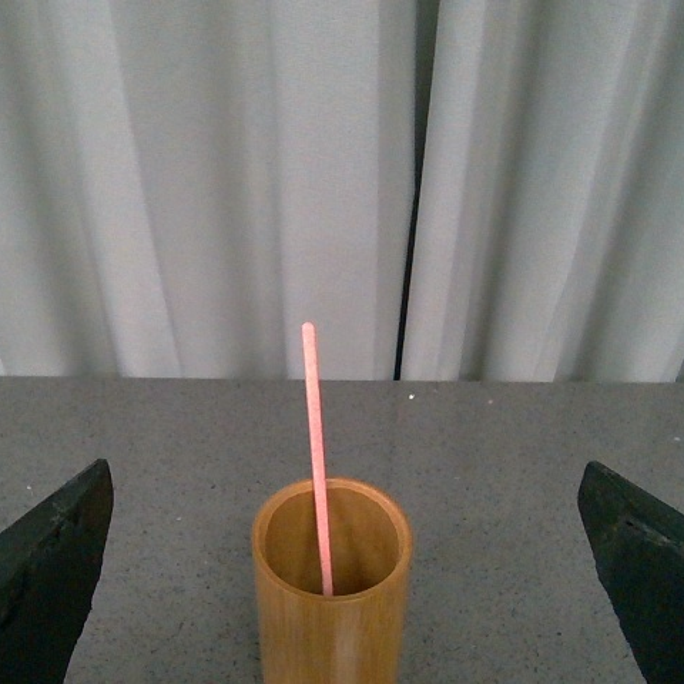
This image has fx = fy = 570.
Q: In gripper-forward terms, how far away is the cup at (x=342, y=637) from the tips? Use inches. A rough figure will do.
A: 3 inches
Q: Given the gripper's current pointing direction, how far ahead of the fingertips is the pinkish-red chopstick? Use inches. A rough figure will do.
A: 7 inches
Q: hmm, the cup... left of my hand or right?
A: right
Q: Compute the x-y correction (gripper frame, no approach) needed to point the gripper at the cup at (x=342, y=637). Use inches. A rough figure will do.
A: right: 1 inch and down: 7 inches
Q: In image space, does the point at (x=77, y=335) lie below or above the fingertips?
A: above
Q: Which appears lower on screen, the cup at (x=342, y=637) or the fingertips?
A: the cup at (x=342, y=637)
